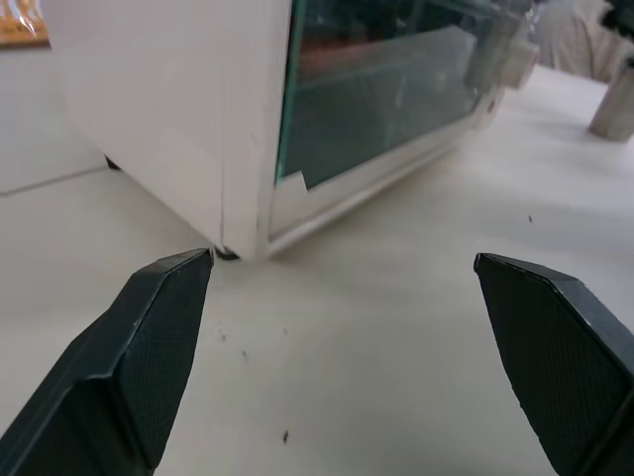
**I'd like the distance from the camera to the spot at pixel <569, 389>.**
Roughly 2.6 inches.

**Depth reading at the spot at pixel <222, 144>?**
Roughly 5.9 inches.

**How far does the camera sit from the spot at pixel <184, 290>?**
Roughly 3.2 inches.

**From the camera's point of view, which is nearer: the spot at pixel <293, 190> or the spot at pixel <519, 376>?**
The spot at pixel <519, 376>.

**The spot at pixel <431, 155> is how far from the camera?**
Roughly 11.3 inches.

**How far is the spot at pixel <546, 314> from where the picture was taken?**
Roughly 2.9 inches.

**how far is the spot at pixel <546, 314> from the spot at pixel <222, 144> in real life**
Roughly 4.8 inches.

